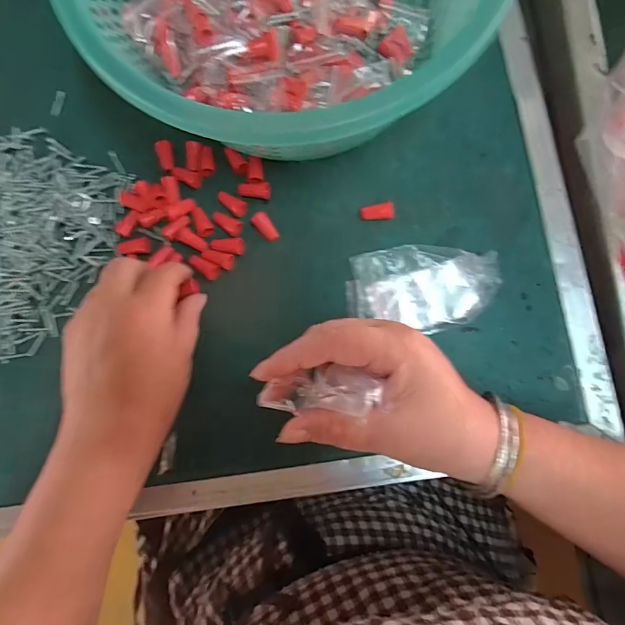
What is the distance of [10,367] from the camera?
328 millimetres

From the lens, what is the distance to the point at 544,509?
23.2 centimetres

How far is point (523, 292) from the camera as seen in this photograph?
0.314 metres

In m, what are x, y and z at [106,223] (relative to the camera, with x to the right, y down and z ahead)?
(-0.160, -0.069, 0.329)

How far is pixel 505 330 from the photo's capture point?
0.309 m

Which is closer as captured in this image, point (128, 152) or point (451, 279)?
point (451, 279)

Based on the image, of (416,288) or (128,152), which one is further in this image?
(128,152)

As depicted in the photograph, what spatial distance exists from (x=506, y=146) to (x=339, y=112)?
16.5 cm

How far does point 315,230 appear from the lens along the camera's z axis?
0.326 metres

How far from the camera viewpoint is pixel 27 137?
0.345m

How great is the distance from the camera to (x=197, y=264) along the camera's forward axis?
0.318m

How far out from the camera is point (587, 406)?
0.298 metres

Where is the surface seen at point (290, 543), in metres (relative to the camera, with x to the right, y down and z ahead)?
(-0.018, 0.188, 0.348)

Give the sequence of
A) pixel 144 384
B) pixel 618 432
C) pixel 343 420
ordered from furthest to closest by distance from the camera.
pixel 618 432, pixel 144 384, pixel 343 420

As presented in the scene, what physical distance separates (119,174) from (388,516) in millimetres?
359

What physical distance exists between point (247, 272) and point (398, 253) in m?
0.115

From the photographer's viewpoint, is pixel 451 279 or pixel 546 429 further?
pixel 451 279

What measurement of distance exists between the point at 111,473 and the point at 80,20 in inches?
10.29

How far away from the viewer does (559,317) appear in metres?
0.308

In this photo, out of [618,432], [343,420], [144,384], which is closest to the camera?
[343,420]

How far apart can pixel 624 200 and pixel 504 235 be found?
7.7cm

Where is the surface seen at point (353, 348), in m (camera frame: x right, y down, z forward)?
(0.021, 0.018, 0.216)

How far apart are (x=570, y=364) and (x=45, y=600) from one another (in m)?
0.354
